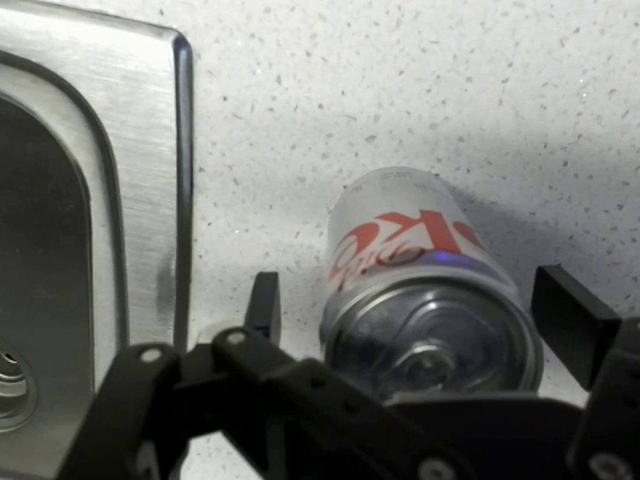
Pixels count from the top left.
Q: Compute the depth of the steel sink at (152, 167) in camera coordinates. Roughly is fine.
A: 22cm
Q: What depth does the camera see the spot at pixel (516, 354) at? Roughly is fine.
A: 12cm
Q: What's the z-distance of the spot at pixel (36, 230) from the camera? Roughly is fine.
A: 39cm
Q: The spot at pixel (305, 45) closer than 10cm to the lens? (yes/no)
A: no
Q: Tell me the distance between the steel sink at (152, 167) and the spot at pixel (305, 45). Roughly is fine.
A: 9cm
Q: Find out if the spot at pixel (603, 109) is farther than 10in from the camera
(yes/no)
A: no
